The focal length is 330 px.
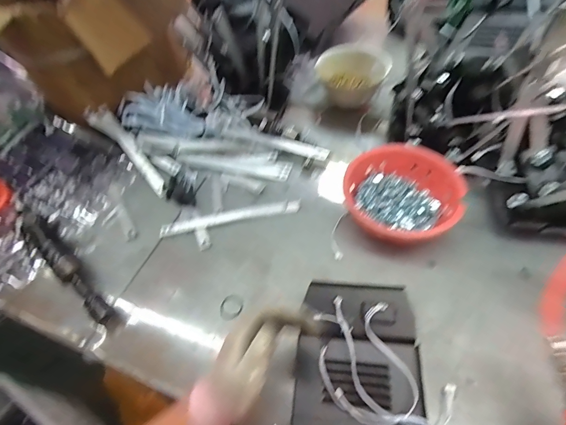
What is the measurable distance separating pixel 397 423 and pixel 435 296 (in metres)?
0.183

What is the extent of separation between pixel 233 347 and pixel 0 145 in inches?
31.91

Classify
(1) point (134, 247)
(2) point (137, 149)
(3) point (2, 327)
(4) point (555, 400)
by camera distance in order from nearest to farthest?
(4) point (555, 400), (1) point (134, 247), (2) point (137, 149), (3) point (2, 327)

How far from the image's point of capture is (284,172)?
2.104ft

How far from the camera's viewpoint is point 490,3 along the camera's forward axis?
0.608m

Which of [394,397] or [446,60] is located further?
[446,60]

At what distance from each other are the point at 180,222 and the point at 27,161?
412mm

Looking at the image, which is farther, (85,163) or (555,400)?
(85,163)

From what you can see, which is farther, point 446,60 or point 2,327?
point 2,327

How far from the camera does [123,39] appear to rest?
0.747 metres

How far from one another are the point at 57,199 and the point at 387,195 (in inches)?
24.26

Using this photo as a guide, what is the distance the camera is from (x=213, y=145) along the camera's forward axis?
673mm

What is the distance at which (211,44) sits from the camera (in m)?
0.685

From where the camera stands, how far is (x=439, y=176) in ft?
1.774

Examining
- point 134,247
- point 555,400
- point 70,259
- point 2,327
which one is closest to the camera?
point 555,400

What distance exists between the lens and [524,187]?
52.5 cm

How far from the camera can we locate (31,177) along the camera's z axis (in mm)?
661

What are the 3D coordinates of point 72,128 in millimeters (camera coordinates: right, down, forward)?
(-492, -196, 778)

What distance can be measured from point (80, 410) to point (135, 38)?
1079 millimetres

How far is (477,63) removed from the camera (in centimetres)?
58.4

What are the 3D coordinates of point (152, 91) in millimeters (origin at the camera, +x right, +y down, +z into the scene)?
(-274, -254, 694)

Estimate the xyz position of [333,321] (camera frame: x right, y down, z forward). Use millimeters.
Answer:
(65, 139, 425)

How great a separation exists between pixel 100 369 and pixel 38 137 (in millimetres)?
705
